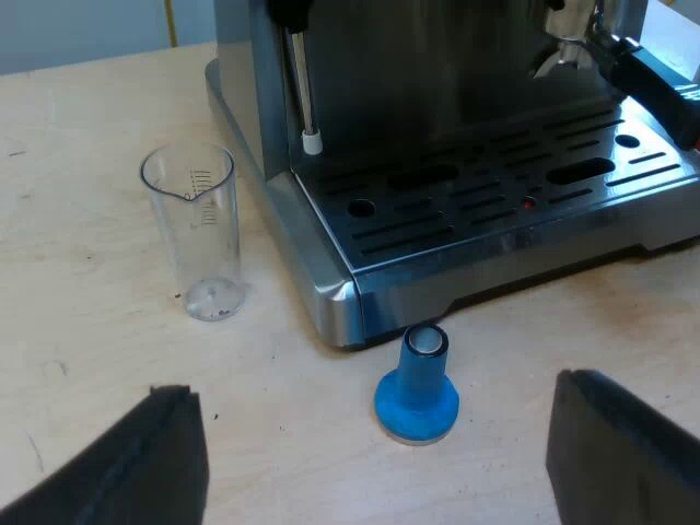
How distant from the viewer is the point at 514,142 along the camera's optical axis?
506mm

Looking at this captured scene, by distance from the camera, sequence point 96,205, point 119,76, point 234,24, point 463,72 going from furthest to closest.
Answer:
point 119,76 → point 96,205 → point 463,72 → point 234,24

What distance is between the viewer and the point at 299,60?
15.96 inches

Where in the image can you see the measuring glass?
[197, 235]

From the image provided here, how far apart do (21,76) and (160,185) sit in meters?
0.37

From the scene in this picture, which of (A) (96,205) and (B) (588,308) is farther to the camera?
(A) (96,205)

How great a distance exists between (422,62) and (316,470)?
277 millimetres

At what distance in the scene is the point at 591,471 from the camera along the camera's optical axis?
102mm

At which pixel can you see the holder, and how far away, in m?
(646, 82), 0.375 m

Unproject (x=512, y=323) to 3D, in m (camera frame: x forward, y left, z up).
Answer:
(0.455, -0.105, -0.030)

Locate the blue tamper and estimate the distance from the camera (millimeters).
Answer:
(417, 388), 367 millimeters

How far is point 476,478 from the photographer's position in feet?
1.23

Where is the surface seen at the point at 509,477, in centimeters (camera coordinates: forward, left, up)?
(37.6, -8.5, -11.2)

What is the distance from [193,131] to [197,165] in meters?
0.21

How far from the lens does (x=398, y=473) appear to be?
1.233 ft

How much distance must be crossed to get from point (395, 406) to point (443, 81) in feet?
0.77

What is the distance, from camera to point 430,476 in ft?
1.23

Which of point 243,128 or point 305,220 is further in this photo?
point 243,128

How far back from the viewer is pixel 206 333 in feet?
1.44

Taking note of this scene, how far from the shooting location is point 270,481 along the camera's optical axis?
1.213 ft

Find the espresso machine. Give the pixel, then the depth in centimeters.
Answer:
(438, 164), 48.5 centimeters
